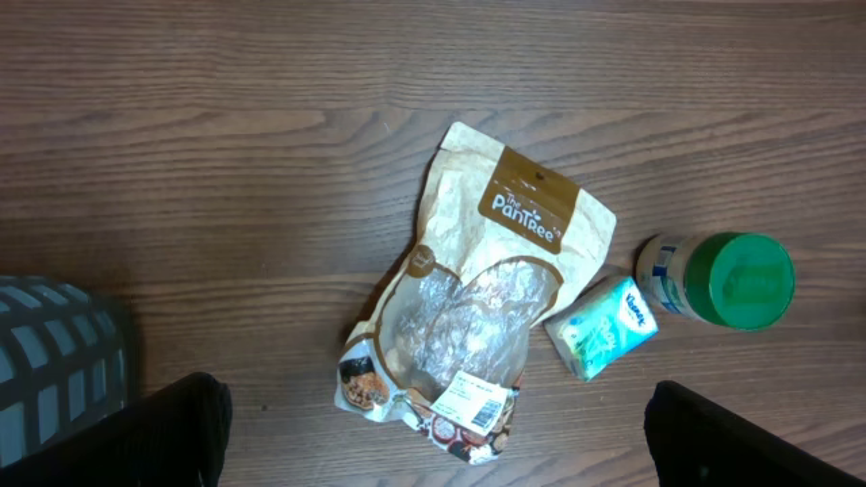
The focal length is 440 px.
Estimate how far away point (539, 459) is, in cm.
35.8
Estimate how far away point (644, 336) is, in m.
0.34
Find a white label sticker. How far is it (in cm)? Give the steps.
Location: (470, 403)
Endpoints: (447, 388), (498, 415)
Apparent size = sqrt((498 - 447)^2 + (415 - 388)^2) = 58 px
Actual size ≈ 4.2 cm
Distance = focal length * actual size / apparent size = 440 * 4.2 / 58 = 31.9 cm
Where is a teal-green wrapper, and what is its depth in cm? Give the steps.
Location: (605, 323)
Endpoints: (561, 355), (642, 298)
Apparent size = sqrt((642 - 561)^2 + (355 - 298)^2) = 99 px
Actual size ≈ 7.6 cm
Distance = focal length * actual size / apparent size = 440 * 7.6 / 99 = 33.8 cm
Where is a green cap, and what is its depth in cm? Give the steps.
Location: (738, 283)
Endpoints: (685, 273), (793, 287)
Apparent size = sqrt((793 - 685)^2 + (287 - 273)^2) = 109 px
Actual size ≈ 6.9 cm
Distance = focal length * actual size / apparent size = 440 * 6.9 / 109 = 27.9 cm
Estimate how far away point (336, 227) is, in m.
0.33
